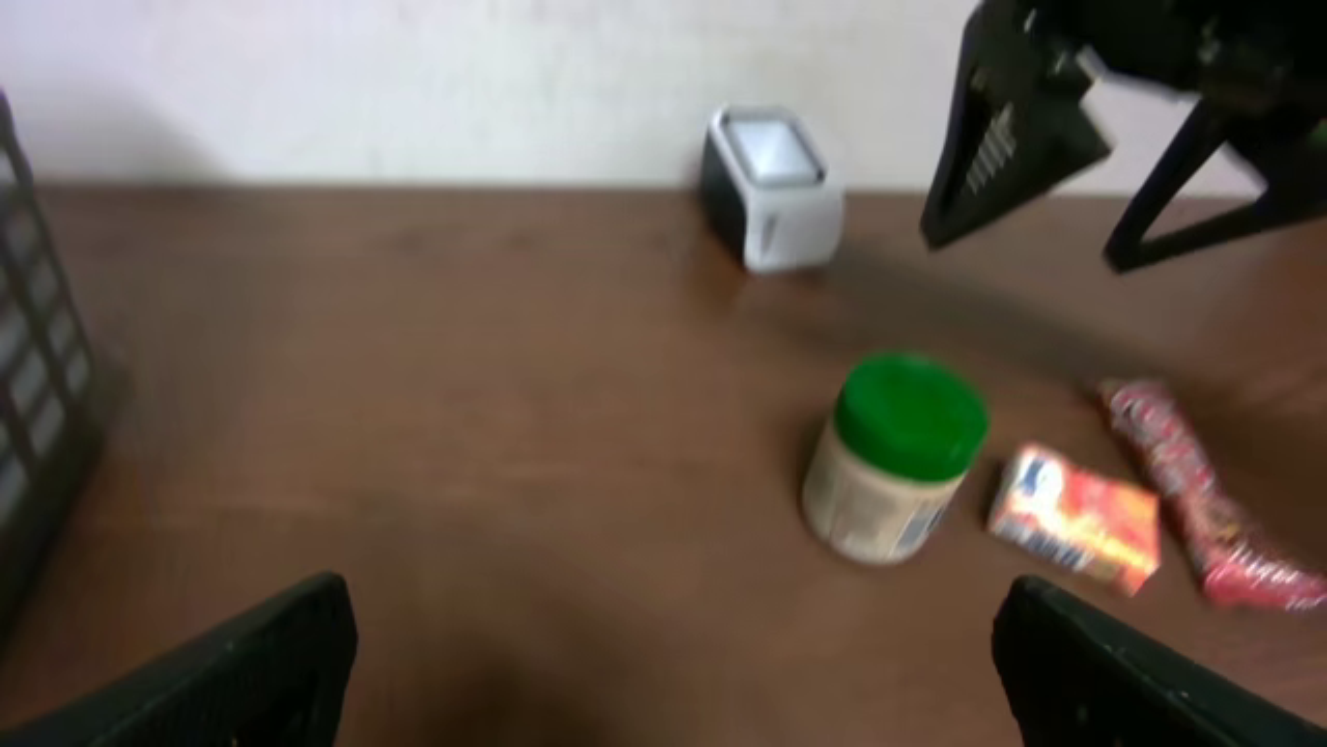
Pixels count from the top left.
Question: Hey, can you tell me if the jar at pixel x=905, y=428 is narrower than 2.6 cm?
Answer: no

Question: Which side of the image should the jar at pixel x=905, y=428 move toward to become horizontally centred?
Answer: left

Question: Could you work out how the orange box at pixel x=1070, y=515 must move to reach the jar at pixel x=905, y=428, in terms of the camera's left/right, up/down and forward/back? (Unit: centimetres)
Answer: left: 10.2 cm, up: 4.8 cm, back: 5.0 cm

